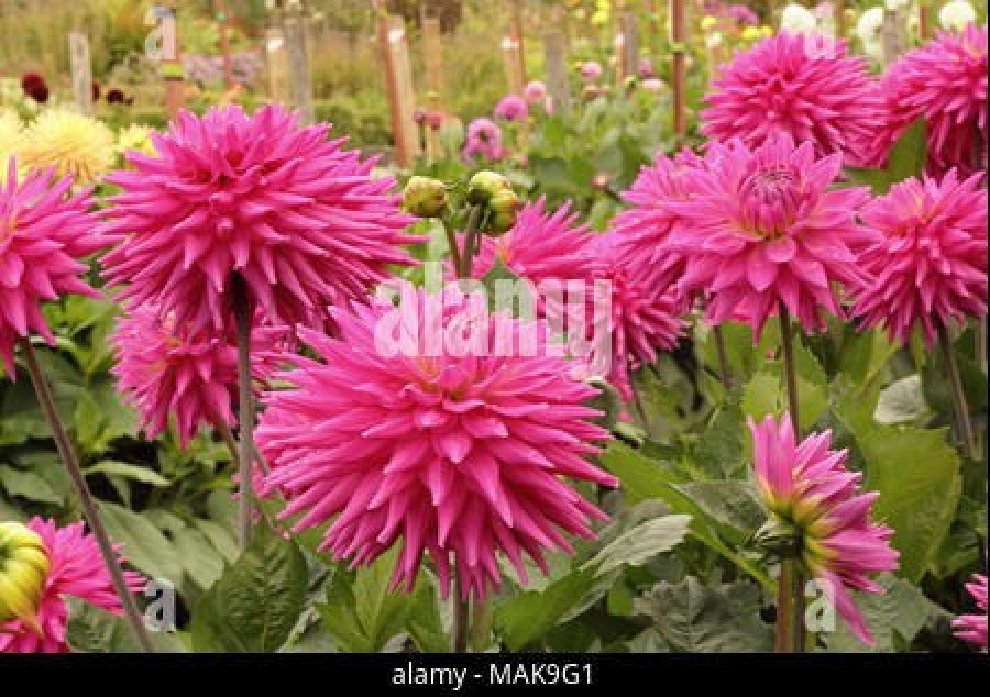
- the dahlia flower head at (434, 438)_width: 0.166 metres
- estimated depth of the flower centre at (771, 201): 1.102 metres
- the thin stem at (84, 498) grasp width: 0.007 metres
- the flower centre at (771, 201) span across: 0.033 metres
- the yellow flower at (69, 146) depth: 1.998 metres
